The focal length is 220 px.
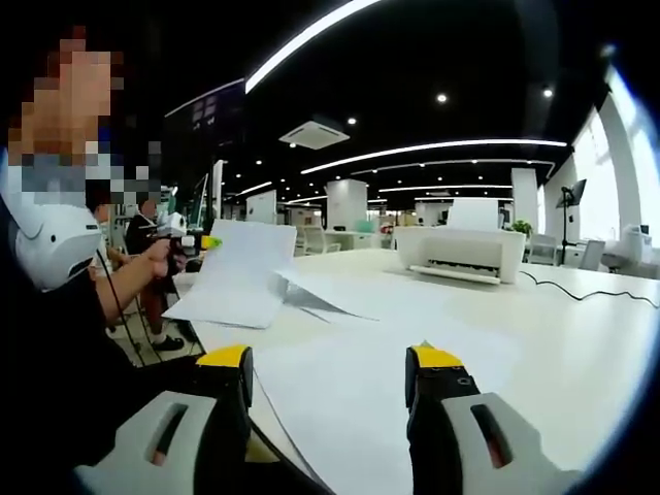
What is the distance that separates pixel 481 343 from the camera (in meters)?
0.211

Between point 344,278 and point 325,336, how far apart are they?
0.324m

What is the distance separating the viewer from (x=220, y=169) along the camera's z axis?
3303 millimetres

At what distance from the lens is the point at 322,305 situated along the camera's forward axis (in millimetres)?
387

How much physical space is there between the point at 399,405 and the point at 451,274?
0.465 meters

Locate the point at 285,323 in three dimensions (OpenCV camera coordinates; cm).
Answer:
(-6.6, 10.8, 30.9)

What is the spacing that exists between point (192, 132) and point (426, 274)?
3.998 ft

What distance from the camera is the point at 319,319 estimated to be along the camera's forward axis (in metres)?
0.327

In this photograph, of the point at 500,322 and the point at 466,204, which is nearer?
the point at 500,322

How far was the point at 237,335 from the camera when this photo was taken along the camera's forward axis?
259mm

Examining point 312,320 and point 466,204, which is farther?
point 466,204

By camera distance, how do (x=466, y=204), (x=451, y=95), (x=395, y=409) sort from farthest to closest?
(x=451, y=95), (x=466, y=204), (x=395, y=409)

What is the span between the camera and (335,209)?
5.389 meters

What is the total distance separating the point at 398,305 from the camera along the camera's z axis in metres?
0.379

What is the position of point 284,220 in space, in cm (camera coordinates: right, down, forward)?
(-114.4, -79.1, 542.7)

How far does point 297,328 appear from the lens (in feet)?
0.970

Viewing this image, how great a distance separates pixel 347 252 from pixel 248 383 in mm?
1092

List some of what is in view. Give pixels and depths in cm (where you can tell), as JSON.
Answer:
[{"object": "lifted sheet", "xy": [239, 272], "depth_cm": 44.8}, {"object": "white printer", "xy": [461, 259], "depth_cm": 58.0}, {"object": "flat sheet", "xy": [361, 387], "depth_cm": 17.0}, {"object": "black cable", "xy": [576, 298]}]
